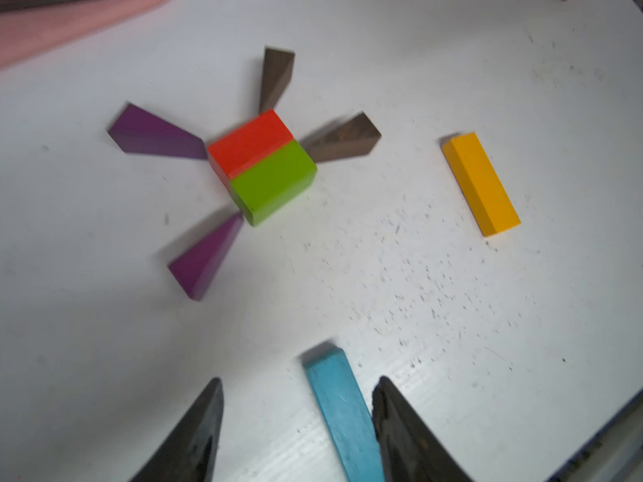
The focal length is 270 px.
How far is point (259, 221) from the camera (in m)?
0.210
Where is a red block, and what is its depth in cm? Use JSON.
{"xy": [265, 134], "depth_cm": 20.4}
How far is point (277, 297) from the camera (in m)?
0.205
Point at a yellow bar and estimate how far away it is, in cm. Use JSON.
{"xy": [482, 188], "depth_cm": 24.2}
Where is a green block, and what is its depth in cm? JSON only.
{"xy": [281, 176], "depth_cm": 19.8}
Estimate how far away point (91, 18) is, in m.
0.233
